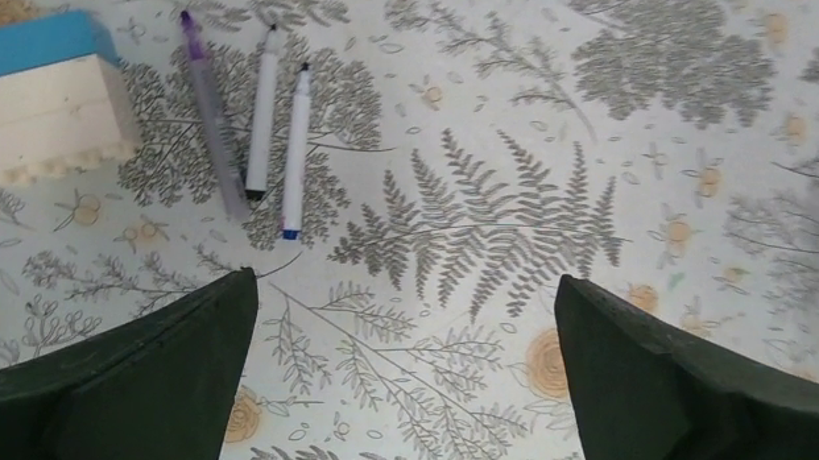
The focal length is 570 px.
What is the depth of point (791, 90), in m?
0.322
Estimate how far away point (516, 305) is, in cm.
30.3
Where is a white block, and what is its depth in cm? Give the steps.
Position in the image: (33, 96)
Edge pixels: (20, 72), (30, 116)
Apparent size = √((30 - 20)² + (116 - 72)²) = 45 px
Actual size ≈ 1.9 cm
Distance = focal length · actual size / apparent size = 570 · 1.9 / 45 = 24.1 cm
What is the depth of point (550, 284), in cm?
30.6
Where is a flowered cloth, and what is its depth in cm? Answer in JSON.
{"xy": [666, 96], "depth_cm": 31.1}
